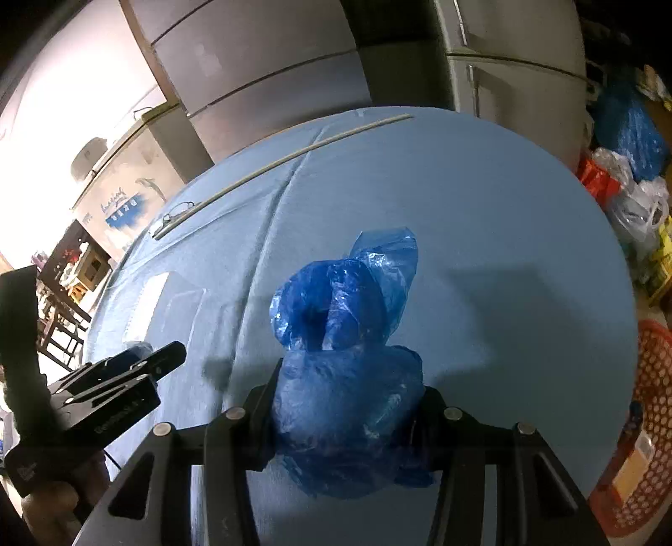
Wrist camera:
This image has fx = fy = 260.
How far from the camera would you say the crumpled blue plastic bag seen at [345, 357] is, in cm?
8.9 cm
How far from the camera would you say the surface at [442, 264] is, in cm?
19.4 cm
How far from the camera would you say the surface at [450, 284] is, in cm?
18.2 cm
